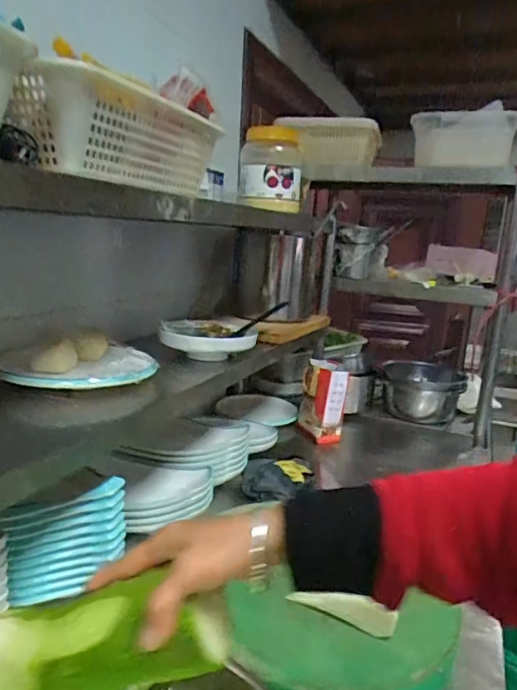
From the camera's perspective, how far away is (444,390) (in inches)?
58.91

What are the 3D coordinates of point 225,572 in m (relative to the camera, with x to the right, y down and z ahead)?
(-0.023, 0.157, 0.357)

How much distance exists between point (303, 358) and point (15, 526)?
107.5 cm

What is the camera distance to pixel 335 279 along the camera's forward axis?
5.220ft

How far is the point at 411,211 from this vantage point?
2.416 meters

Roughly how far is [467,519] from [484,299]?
1.167 m

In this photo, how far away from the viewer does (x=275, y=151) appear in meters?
1.211

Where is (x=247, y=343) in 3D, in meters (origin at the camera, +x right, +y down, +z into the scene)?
(-0.021, -0.003, 0.974)

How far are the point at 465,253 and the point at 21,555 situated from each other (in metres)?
1.409

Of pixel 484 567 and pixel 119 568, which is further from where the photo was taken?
pixel 119 568

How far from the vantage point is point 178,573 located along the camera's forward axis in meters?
0.351

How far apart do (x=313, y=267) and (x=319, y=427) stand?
18.36 inches

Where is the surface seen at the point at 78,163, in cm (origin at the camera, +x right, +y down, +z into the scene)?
(-21.1, -21.4, 60.3)

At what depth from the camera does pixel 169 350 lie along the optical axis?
1.006m

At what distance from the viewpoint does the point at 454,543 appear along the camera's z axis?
35.3cm

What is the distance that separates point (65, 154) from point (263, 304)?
0.938m

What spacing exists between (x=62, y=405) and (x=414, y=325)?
213.1 cm

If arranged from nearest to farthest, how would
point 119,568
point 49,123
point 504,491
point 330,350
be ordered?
point 504,491, point 119,568, point 49,123, point 330,350

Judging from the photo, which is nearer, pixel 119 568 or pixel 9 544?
pixel 119 568

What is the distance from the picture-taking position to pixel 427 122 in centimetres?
142.9

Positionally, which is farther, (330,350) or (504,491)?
(330,350)

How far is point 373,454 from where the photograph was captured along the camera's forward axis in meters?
1.381

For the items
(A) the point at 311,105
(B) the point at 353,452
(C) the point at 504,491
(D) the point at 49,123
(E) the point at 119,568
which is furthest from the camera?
(A) the point at 311,105
